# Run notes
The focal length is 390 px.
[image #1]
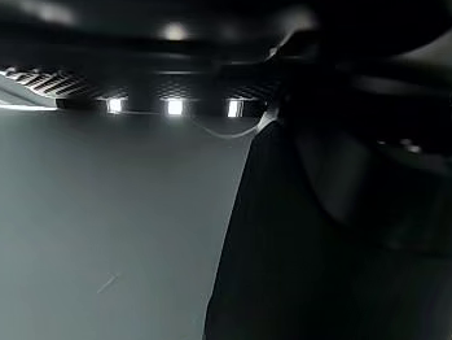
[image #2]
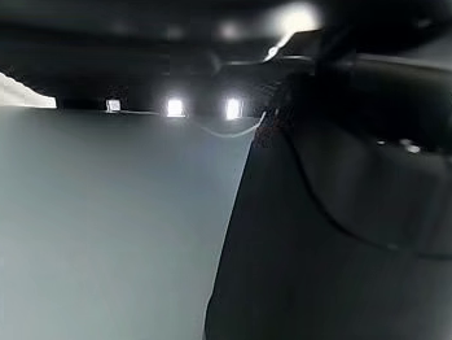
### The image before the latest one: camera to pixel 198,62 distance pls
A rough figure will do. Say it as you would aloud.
six centimetres

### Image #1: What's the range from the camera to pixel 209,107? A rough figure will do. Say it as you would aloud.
nine centimetres

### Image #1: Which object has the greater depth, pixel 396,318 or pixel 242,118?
pixel 242,118

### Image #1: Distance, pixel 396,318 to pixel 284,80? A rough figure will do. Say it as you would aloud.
five centimetres

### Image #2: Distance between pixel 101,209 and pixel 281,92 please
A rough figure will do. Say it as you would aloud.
four centimetres

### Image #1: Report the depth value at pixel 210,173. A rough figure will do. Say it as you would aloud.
nine centimetres

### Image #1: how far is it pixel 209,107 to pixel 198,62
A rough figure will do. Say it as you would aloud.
three centimetres

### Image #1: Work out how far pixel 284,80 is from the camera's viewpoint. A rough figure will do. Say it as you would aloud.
seven centimetres

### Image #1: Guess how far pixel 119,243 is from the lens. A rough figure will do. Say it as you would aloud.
nine centimetres

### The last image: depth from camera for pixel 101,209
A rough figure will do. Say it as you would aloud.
eight centimetres

